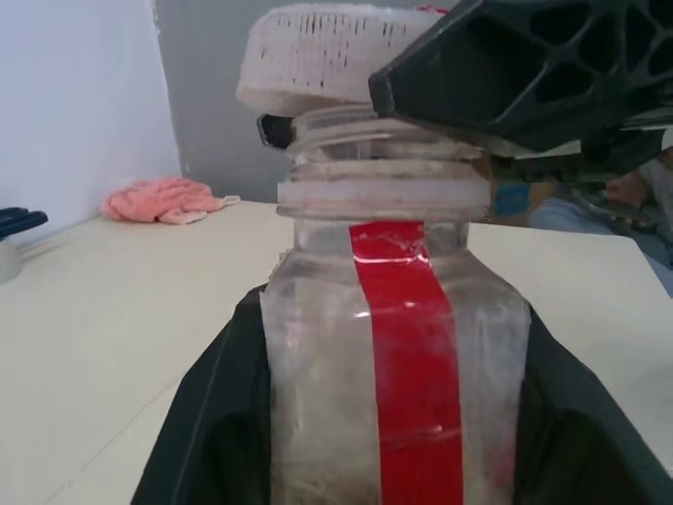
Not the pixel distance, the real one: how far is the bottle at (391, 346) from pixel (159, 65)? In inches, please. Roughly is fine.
34
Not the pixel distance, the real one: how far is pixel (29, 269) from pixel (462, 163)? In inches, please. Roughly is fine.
24
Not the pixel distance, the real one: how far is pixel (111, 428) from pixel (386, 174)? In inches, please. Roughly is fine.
12
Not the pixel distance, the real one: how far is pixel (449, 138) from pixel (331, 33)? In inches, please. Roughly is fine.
1
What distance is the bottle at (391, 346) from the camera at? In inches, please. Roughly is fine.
2
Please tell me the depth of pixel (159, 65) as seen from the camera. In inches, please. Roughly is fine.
30
